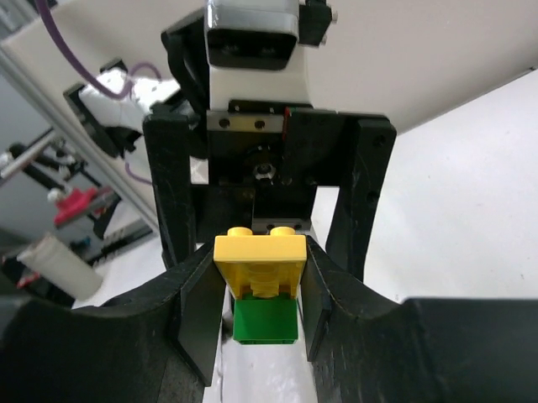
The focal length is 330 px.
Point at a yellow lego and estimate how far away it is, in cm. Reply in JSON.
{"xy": [261, 264], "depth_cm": 11.4}
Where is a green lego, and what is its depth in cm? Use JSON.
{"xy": [262, 321], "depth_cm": 13.5}
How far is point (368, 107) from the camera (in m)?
0.79
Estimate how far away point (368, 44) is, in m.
0.72
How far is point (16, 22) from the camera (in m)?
0.74
